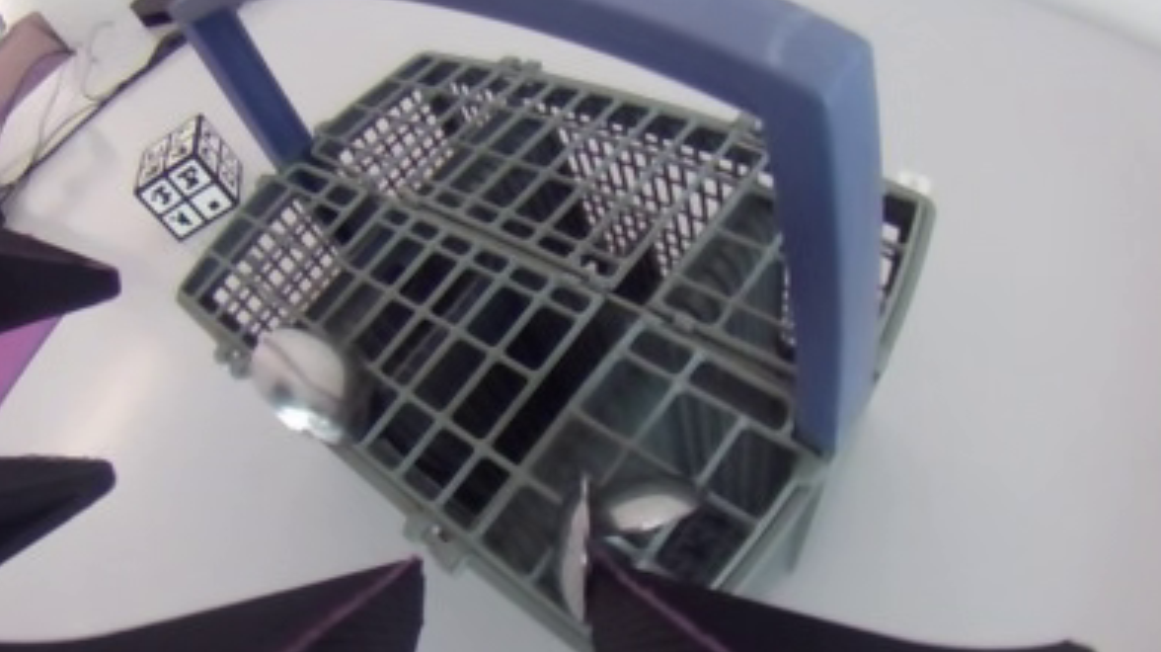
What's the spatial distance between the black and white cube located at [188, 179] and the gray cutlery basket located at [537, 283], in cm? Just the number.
37.0
